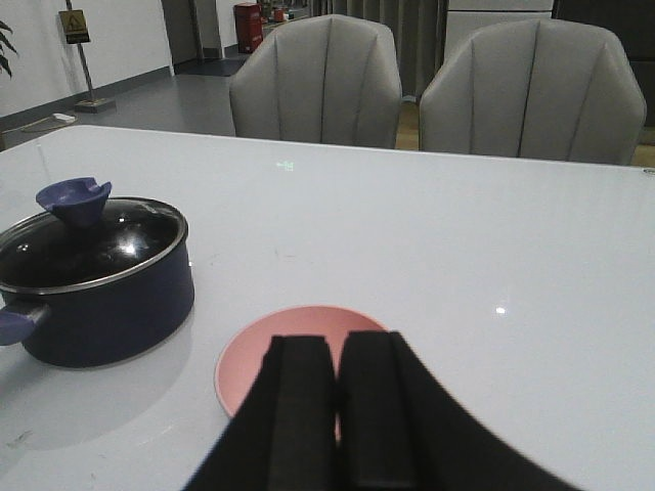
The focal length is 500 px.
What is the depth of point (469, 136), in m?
1.247
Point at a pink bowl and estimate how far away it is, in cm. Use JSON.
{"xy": [239, 362], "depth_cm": 37.7}
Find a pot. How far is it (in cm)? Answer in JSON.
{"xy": [96, 283], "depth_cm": 39.8}
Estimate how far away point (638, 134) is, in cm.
103.9
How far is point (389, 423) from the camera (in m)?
0.080
